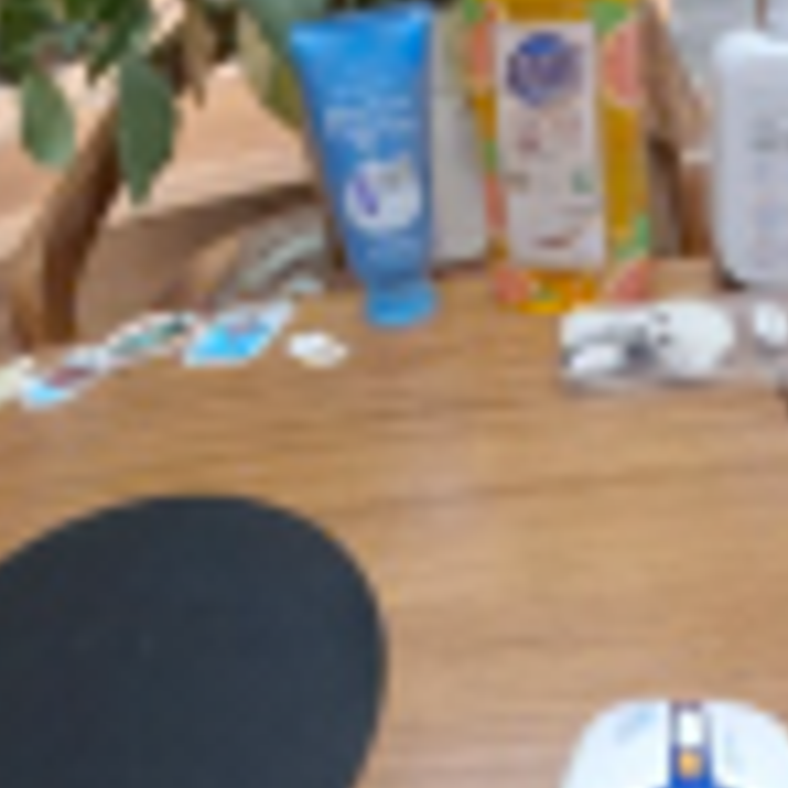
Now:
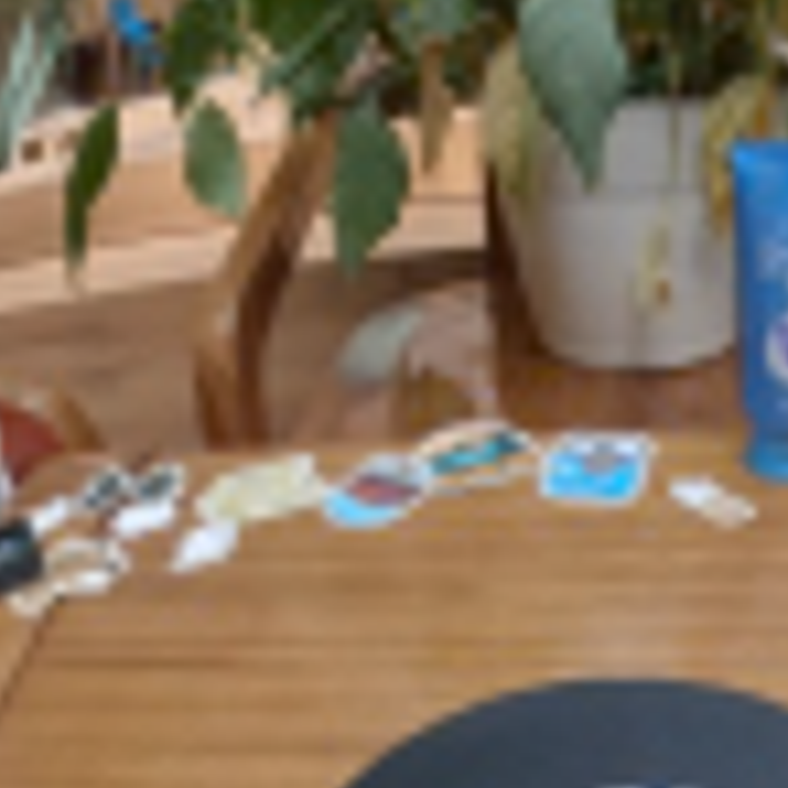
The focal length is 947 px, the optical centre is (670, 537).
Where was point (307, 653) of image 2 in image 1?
out of view
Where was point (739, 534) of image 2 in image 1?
[327, 374]
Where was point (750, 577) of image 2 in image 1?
[315, 408]
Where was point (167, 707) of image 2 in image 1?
out of view
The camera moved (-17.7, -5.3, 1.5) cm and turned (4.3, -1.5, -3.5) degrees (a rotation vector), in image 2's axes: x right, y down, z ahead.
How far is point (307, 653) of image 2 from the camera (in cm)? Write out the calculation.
Same point in image 1: out of view, so can't triangulate
Estimated depth ≈ 34.7 cm
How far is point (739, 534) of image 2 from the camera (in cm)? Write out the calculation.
Same point in image 1: (327, 374)
Lens distortion: too large to triangulate
Estimated depth ≈ 41.5 cm
